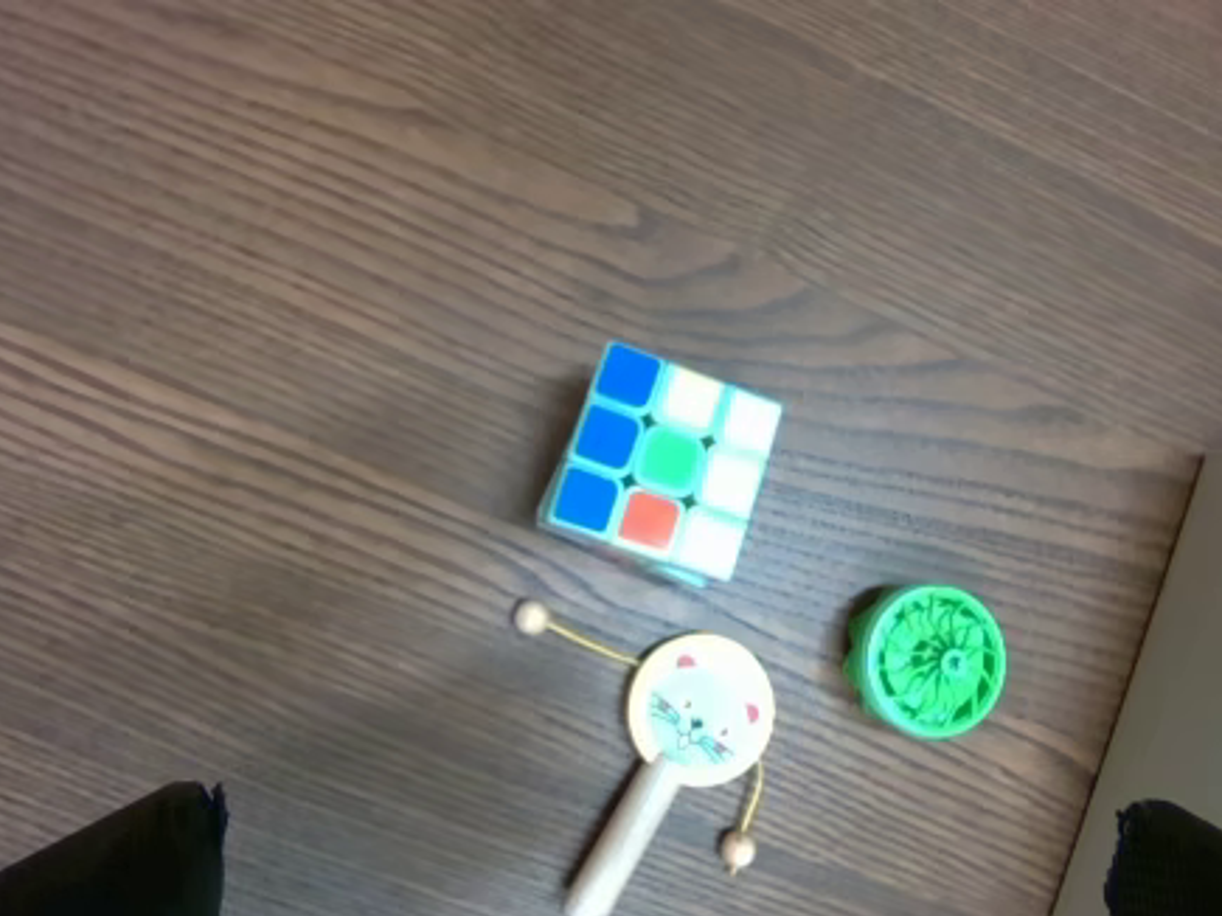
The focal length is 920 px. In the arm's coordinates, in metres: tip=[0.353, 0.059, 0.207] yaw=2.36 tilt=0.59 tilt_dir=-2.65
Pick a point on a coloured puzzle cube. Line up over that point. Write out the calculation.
Coloured puzzle cube: pixel (664, 462)
Where the gripper would land: (542, 676)
Offset right in the picture ≈ 0.030 m
Offset up in the picture ≈ 0.065 m
Picture right, in the arm's axes = (cos(yaw), sin(yaw)) = (cos(2.36), sin(2.36)) = (-0.710, 0.704)
Picture up, in the arm's axes = (-sin(yaw), cos(yaw)) = (-0.704, -0.710)
Move = offset right × picture right + offset up × picture up = 0.030 × (-0.710, 0.704) + 0.065 × (-0.704, -0.710) = (-0.067, -0.025) m
Target = tip + move = (0.353, 0.059) + (-0.067, -0.025) = (0.286, 0.034) m
Length of the move = √((-0.067)² + (-0.025)²) = 0.072 m
Already lined up (within 0.02 m)? 0.072 ≥ 0.02, so no
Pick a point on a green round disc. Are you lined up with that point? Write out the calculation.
Green round disc: pixel (928, 644)
Where the gripper would land: (542, 676)
Offset right in the picture ≈ 0.128 m
Offset up in the picture ≈ 0.012 m
Picture right, in the arm's axes = (cos(yaw), sin(yaw)) = (cos(2.36), sin(2.36)) = (-0.710, 0.704)
Picture up, in the arm's axes = (-sin(yaw), cos(yaw)) = (-0.704, -0.710)
Move = offset right × picture right + offset up × picture up = 0.128 × (-0.710, 0.704) + 0.012 × (-0.704, -0.710) = (-0.099, 0.082) m
Target = tip + move = (0.353, 0.059) + (-0.099, 0.082) = (0.254, 0.141) m
Length of the move = √((-0.099)² + 0.082²) = 0.129 m
Lined up (within 0.02 m)? 0.129 ≥ 0.02, so no
